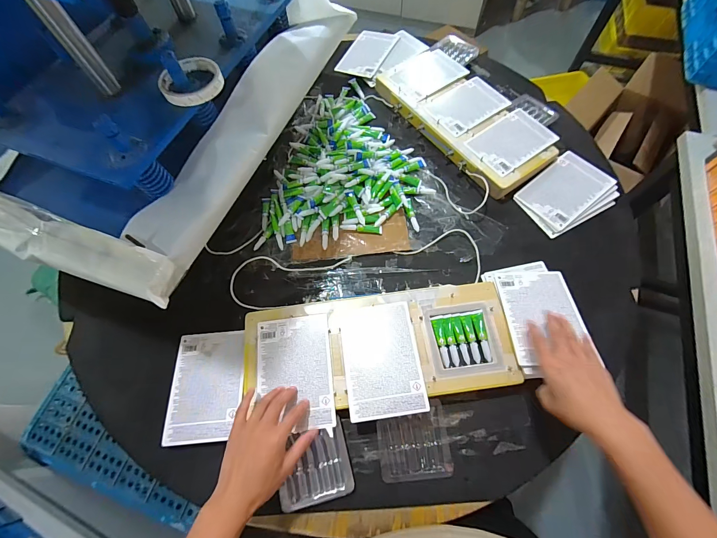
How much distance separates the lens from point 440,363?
1.619 feet

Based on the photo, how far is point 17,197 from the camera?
0.483 metres

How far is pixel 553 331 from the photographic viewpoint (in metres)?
0.445

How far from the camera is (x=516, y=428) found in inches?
19.07

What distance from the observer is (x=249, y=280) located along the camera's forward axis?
23.25 inches

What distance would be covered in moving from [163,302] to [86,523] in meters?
0.614

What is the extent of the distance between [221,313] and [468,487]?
50.7 cm

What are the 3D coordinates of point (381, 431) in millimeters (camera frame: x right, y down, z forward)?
(35, 247, 480)

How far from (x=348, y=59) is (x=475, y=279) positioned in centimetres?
67.2

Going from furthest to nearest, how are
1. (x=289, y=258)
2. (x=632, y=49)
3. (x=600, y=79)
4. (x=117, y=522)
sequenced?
(x=632, y=49)
(x=600, y=79)
(x=117, y=522)
(x=289, y=258)

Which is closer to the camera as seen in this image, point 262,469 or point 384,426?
point 262,469

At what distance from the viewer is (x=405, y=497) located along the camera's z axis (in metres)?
0.453

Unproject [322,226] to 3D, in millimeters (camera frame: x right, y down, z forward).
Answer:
(-70, -83, 620)

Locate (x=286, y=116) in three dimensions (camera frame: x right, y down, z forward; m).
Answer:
(-0.131, -0.277, 0.571)

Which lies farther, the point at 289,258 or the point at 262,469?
the point at 289,258

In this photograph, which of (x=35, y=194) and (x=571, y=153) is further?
(x=571, y=153)

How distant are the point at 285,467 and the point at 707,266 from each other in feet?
2.582

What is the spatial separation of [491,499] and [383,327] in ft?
0.943

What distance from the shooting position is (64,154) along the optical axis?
0.420 metres

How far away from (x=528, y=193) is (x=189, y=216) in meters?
0.640

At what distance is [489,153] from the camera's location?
2.149 ft

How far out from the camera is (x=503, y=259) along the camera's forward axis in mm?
598

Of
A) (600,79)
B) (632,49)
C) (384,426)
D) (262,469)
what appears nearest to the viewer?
(262,469)
